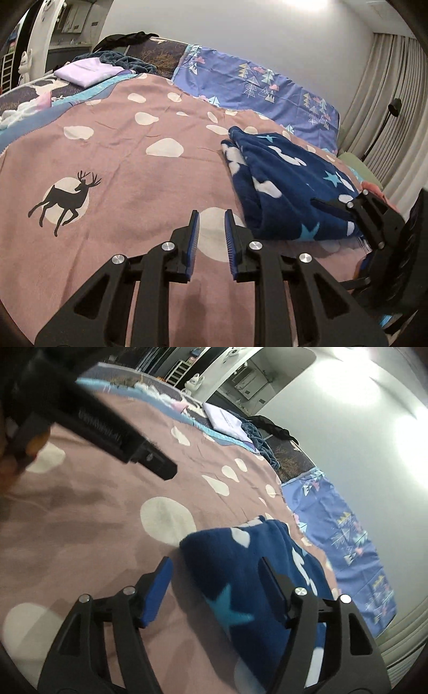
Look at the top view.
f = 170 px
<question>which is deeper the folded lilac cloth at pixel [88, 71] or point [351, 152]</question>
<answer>Point [351, 152]</answer>
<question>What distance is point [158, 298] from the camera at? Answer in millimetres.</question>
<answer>About 48 millimetres</answer>
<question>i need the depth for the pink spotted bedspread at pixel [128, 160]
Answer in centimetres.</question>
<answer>About 22.6 centimetres</answer>
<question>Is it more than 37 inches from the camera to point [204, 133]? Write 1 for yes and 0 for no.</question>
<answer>0</answer>
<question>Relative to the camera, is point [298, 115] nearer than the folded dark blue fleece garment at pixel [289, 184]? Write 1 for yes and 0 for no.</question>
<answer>0</answer>
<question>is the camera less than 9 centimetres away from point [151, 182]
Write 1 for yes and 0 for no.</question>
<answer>0</answer>
